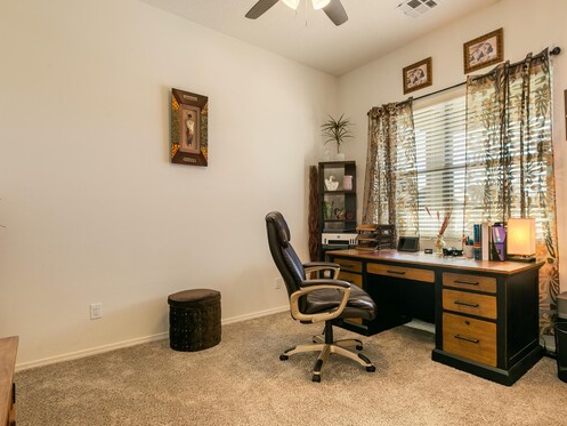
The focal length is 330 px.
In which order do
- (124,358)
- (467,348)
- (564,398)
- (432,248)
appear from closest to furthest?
(564,398) → (467,348) → (124,358) → (432,248)

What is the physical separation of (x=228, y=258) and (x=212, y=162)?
0.98 meters

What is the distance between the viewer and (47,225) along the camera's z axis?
8.38ft

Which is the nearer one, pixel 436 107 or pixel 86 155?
pixel 86 155

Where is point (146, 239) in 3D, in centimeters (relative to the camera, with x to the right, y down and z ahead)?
(-119, 23, 296)

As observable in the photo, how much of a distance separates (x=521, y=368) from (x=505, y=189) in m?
1.33

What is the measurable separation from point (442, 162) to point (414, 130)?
0.47 meters

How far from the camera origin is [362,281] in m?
2.90

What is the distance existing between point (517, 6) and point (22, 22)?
3.79 metres

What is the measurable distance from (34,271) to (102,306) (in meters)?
0.53

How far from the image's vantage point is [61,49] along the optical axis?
2.62 meters

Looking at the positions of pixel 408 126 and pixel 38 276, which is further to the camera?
pixel 408 126

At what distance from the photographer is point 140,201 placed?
2940 millimetres

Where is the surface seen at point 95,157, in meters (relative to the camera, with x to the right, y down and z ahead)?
(-1.50, -0.44, 2.74)

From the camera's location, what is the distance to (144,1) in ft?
9.68

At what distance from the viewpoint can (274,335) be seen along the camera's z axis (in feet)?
9.76

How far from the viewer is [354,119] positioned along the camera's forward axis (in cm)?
411

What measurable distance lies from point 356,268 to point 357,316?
866 mm

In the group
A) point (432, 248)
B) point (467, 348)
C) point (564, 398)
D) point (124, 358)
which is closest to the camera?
point (564, 398)

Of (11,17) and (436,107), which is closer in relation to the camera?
(11,17)

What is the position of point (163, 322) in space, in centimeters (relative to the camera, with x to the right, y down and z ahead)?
(-107, 99, 302)

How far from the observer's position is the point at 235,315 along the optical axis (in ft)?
11.3

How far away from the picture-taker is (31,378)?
2.27 m
